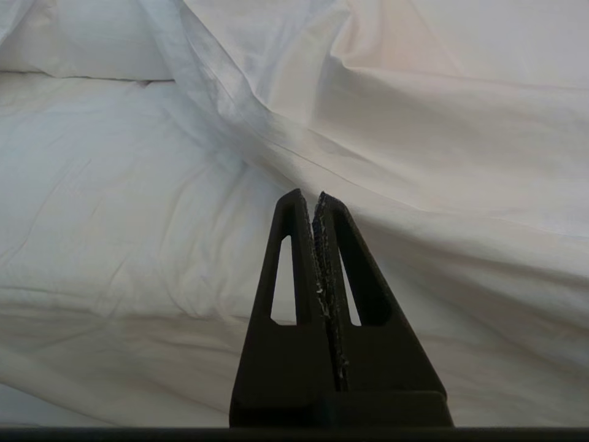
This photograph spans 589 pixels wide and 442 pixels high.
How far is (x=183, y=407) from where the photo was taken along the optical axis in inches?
14.77

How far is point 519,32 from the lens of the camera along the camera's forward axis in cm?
26.0

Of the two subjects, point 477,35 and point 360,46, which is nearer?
point 360,46

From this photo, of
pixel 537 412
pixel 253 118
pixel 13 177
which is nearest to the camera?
pixel 253 118

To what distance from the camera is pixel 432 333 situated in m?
0.258

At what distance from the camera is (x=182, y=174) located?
1.038 feet

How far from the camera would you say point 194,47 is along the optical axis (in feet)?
0.803

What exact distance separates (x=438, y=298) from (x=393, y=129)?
113mm

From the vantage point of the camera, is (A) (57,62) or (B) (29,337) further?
(A) (57,62)

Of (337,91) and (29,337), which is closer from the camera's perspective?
(337,91)

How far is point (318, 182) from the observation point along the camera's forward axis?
0.626 ft

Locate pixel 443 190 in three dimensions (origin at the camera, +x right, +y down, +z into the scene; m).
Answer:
(0.074, -0.015, 0.200)

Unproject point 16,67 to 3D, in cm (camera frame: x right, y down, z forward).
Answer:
(-30.1, -16.5, 41.8)

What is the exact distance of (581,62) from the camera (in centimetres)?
25.5

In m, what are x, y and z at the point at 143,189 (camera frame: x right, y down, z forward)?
(-0.118, -0.024, 0.307)

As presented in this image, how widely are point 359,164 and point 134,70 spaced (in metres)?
0.327

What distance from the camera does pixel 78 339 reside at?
314 mm

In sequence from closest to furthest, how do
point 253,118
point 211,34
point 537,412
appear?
point 253,118, point 211,34, point 537,412

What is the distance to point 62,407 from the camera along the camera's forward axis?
15.61 inches

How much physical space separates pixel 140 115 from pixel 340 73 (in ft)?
0.876

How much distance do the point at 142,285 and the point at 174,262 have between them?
0.028 meters

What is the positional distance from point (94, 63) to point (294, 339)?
440mm

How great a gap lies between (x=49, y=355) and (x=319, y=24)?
0.338 meters
